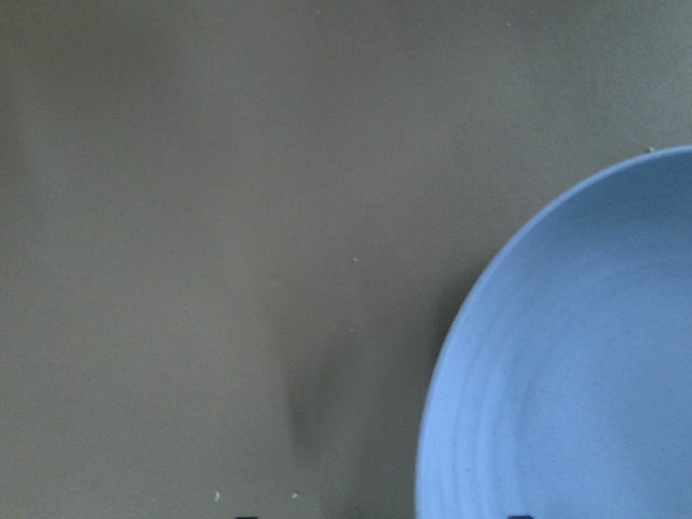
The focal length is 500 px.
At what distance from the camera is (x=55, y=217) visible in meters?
0.178

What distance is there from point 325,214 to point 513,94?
0.294 feet

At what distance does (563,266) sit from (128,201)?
16.1cm

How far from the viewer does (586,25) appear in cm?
20.6

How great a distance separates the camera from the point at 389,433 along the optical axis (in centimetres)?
18.6

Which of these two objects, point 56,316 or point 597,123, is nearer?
point 56,316

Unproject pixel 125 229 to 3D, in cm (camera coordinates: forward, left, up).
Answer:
(18.0, 7.9, 1.2)

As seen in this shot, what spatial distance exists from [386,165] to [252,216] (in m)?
0.054

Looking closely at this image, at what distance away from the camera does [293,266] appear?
0.186 metres

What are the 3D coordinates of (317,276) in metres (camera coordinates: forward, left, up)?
(0.187, 0.011, -0.005)

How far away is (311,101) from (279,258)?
61mm

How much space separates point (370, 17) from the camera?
19.6 cm

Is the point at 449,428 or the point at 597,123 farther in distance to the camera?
the point at 597,123

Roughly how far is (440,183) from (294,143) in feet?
0.190

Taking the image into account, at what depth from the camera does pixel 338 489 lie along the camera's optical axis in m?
0.183

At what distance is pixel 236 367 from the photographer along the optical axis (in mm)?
181

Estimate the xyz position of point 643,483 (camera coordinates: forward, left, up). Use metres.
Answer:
(0.192, -0.114, -0.085)

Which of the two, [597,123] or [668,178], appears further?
[597,123]

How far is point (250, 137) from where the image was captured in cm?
18.7

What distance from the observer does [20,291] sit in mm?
175

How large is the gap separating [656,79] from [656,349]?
111 millimetres
